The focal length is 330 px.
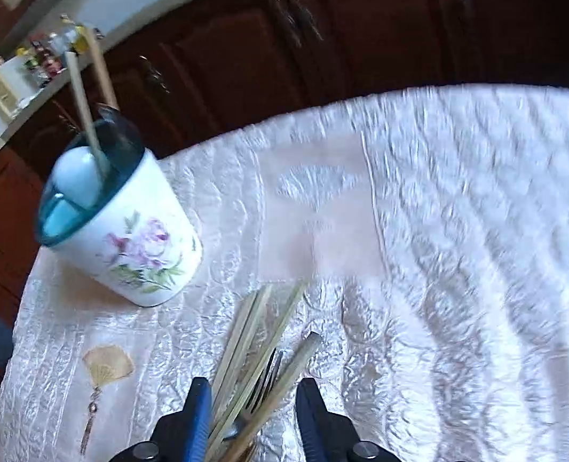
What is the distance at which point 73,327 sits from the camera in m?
0.294

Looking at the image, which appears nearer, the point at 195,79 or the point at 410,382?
the point at 410,382

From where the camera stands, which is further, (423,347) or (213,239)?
(213,239)

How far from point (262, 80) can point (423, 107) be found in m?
0.679

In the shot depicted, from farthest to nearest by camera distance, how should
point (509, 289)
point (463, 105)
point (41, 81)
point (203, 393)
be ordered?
point (41, 81) → point (463, 105) → point (509, 289) → point (203, 393)

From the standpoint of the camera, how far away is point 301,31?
72.1 cm

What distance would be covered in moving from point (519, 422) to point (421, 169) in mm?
193

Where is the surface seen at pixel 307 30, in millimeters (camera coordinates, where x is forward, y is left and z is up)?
(717, -70, 511)

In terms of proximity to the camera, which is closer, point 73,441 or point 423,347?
point 423,347

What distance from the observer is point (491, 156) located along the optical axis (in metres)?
0.227

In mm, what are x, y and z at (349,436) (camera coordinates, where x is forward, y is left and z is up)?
(78, -20, -56)

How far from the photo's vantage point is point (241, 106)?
90.4 centimetres

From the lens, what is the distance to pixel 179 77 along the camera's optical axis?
33.07 inches

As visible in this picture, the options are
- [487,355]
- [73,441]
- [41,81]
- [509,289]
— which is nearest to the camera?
[487,355]

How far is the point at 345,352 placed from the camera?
7.28 inches

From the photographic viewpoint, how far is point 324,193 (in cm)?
27.7

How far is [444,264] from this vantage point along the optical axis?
0.201 m

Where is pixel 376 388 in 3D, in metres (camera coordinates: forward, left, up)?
(0.161, -0.053, -0.083)

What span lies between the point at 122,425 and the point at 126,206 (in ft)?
0.538

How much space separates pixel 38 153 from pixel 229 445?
4.515 ft

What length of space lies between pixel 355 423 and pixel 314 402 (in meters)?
0.079

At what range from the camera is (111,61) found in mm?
791

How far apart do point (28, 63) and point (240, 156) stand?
1.436 metres
